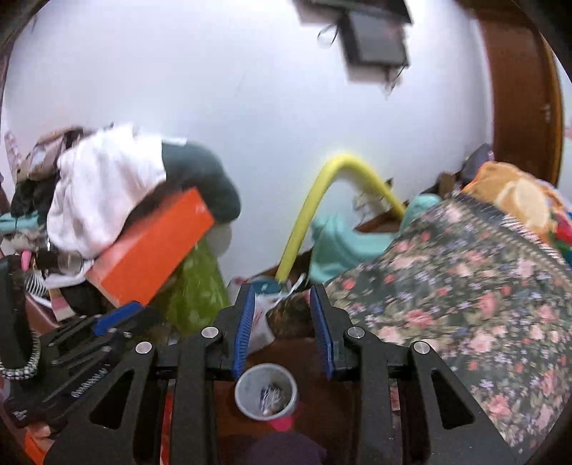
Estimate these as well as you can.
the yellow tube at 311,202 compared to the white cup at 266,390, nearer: white cup
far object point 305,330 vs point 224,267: point 224,267
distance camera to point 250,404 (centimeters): 58.3
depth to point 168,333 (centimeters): 50.4
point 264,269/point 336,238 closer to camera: point 336,238
